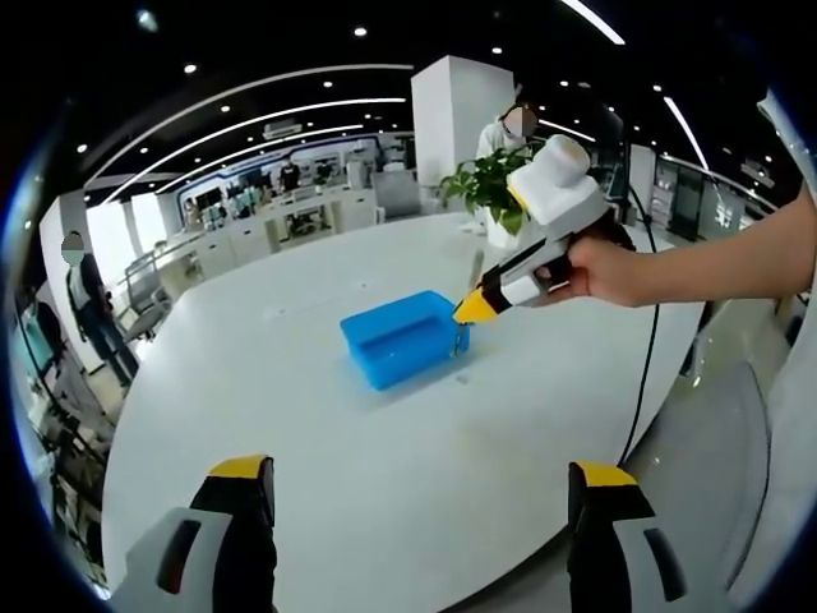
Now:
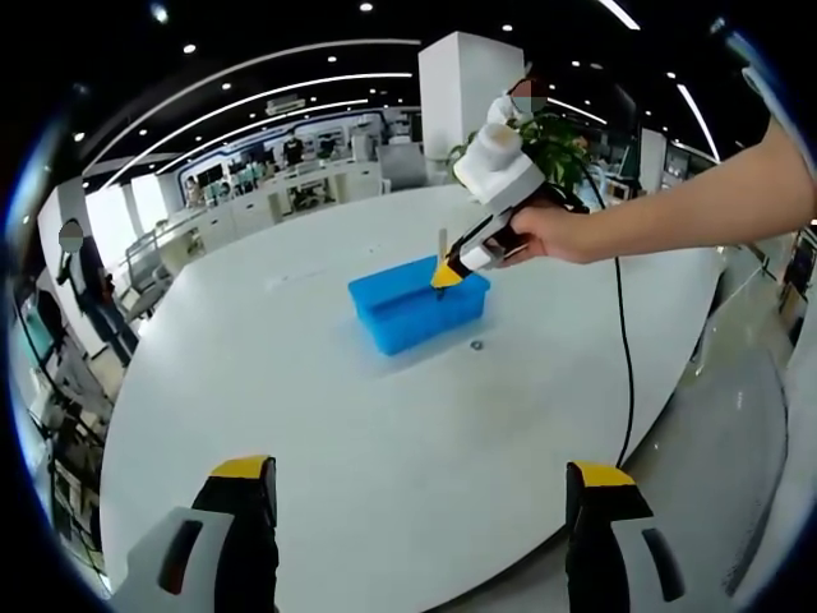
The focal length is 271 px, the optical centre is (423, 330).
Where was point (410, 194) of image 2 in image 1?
[404, 223]
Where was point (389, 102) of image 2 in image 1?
[384, 128]
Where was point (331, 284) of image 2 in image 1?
[325, 318]
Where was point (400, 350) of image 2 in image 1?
[390, 385]
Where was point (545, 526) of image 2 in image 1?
[527, 548]
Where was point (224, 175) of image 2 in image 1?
[222, 198]
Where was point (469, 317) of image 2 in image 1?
[455, 353]
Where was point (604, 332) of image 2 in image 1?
[589, 361]
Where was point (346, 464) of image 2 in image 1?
[340, 491]
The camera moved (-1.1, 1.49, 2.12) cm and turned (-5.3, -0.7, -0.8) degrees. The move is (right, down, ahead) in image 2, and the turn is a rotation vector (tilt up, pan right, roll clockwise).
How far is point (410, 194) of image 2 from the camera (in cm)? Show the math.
Same point in image 1: (404, 223)
Lens distortion: too large to triangulate
Depth: about 100.6 cm
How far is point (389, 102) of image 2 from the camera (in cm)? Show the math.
Same point in image 1: (384, 128)
Lens distortion: too large to triangulate
Depth: about 361.0 cm
